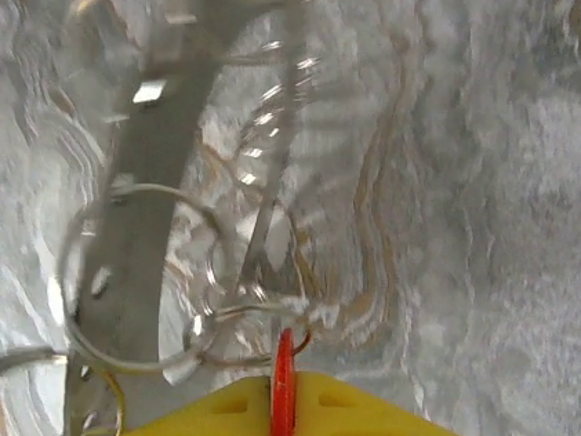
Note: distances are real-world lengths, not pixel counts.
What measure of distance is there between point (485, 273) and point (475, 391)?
0.135 feet

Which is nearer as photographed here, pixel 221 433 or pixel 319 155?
pixel 221 433

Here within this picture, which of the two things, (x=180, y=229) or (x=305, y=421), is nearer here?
(x=305, y=421)

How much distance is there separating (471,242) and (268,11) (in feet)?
0.386

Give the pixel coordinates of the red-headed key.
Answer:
(283,366)

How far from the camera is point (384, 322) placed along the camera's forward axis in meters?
0.194

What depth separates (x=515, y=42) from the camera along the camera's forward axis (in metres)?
0.211

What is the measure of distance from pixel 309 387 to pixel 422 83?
152 mm

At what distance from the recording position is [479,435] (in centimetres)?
18.9

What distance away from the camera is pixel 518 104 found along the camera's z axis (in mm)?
207

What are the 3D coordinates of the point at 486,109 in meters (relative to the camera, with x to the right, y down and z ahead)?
(0.075, -0.042, 0.207)

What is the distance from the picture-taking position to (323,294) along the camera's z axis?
0.638ft

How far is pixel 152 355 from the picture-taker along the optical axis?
0.189m

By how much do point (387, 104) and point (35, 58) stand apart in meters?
0.138

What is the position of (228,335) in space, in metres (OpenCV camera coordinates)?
(-0.022, 0.042, 0.191)

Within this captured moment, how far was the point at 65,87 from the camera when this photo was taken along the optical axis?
7.99 inches

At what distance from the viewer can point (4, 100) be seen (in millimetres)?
202

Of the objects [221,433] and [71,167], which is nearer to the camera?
[221,433]
